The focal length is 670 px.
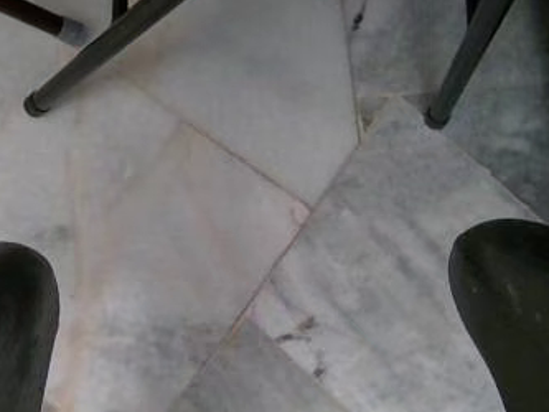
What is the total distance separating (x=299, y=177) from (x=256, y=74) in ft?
0.392

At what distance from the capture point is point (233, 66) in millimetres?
721

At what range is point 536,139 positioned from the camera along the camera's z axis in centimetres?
76.8

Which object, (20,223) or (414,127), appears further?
(414,127)

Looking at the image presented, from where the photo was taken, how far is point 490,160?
75.2cm

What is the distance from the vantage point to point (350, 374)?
67.5 cm

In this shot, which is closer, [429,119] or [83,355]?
[83,355]

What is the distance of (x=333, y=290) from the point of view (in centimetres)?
69.1

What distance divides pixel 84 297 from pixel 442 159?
40.3 cm

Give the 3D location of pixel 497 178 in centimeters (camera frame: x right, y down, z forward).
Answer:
(23.4, -2.7, 75.0)

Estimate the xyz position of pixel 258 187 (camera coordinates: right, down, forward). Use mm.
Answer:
(-18, -19, 698)

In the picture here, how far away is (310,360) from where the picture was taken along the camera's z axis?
2.200 feet

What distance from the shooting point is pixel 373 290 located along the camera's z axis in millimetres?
698

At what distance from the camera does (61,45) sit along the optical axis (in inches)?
27.09

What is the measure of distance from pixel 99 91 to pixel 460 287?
631mm

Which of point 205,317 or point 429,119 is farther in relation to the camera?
point 429,119

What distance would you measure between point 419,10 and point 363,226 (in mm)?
254
